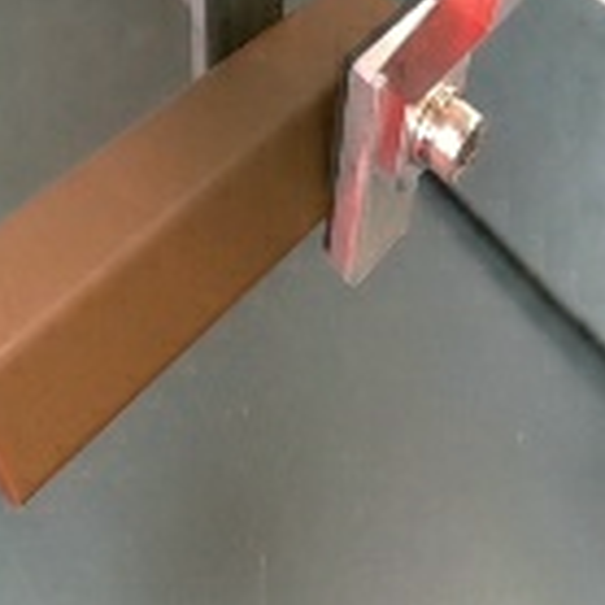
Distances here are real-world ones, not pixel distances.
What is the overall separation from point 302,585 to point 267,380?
0.072 m

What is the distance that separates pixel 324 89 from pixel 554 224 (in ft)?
0.785

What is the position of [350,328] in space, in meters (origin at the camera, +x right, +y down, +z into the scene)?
(0.022, 0.009, 0.331)

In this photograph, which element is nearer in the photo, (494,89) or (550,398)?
(550,398)

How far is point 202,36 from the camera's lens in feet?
0.479

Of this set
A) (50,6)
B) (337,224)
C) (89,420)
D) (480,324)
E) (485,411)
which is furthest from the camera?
(480,324)

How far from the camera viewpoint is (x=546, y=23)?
1.130 feet

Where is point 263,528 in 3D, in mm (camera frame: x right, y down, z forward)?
(-17, 71, 283)

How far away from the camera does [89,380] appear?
4.45 inches

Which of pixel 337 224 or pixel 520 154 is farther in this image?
pixel 520 154

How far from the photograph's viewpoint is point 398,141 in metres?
0.126

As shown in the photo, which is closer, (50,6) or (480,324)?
(50,6)

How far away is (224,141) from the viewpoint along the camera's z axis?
0.125m

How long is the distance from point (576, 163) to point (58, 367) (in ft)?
0.962

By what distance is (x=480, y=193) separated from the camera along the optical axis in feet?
1.177

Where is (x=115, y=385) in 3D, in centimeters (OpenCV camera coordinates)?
(-3.3, 1.1, 11.8)

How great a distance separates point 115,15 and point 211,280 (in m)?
0.187

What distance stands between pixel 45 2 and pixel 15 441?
199 mm

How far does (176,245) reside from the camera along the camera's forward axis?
11.8cm

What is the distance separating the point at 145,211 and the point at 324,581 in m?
0.192

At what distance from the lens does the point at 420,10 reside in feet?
0.405

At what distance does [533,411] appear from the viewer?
0.323m

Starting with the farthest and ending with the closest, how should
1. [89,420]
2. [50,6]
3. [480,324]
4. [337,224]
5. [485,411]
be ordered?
[480,324], [485,411], [50,6], [337,224], [89,420]
